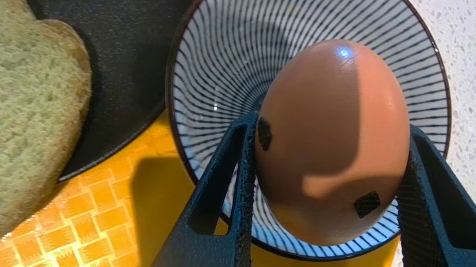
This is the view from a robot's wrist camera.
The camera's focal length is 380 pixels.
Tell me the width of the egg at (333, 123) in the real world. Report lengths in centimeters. Approximately 4.0 centimeters
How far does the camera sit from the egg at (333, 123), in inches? Approximately 3.5 inches
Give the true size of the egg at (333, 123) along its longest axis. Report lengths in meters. Approximately 0.056 meters
